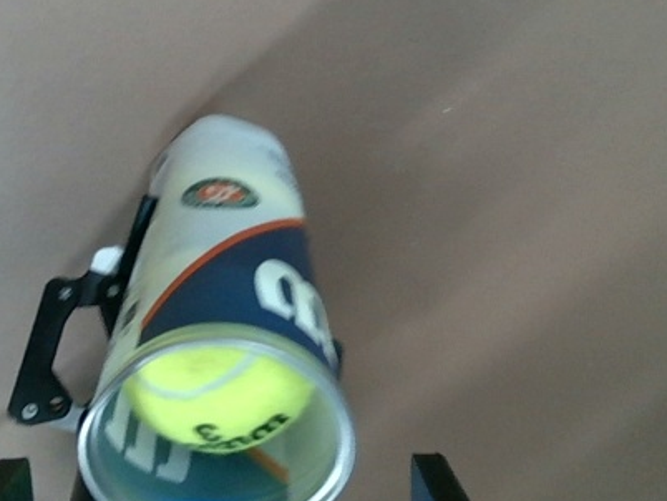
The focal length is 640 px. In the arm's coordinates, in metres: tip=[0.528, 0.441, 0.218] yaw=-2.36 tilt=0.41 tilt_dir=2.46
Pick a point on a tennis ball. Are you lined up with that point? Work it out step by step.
Tennis ball: pixel (219, 400)
Going straight down, the gripper lands at: (223, 405)
Gap right in the picture ~ -0.001 m
Gap up in the picture ~ 0.002 m
Picture right, in the arm's axes = (cos(yaw), sin(yaw)) = (cos(-2.36), sin(-2.36)) = (-0.710, -0.704)
Picture up, in the arm's axes = (-sin(yaw), cos(yaw)) = (0.704, -0.710)
Move = gap right * picture right + gap up * picture up = -0.001 * (-0.710, -0.704) + 0.002 * (0.704, -0.710) = (0.002, -0.001) m
New position = tip + move = (0.528, 0.441) + (0.002, -0.001) = (0.530, 0.440) m
Distance to move = sqrt(0.002**2 + (-0.001)**2) = 0.002 m
Lined up (within 0.02 m)? 0.002 < 0.02, so yes
